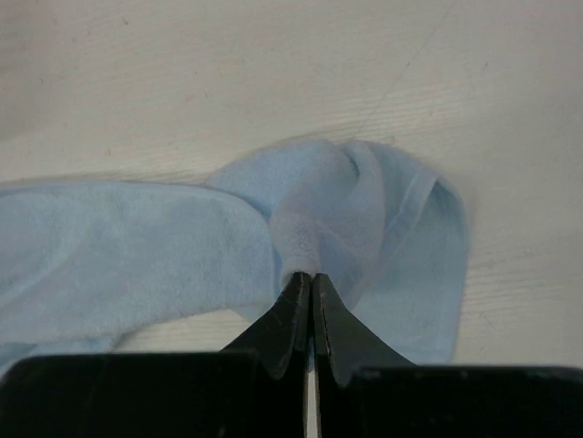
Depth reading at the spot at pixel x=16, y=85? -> 13.1 inches
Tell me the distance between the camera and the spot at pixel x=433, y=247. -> 10.9 inches
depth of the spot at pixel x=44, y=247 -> 13.4 inches
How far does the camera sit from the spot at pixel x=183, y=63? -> 12.0 inches
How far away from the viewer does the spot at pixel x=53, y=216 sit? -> 13.2 inches
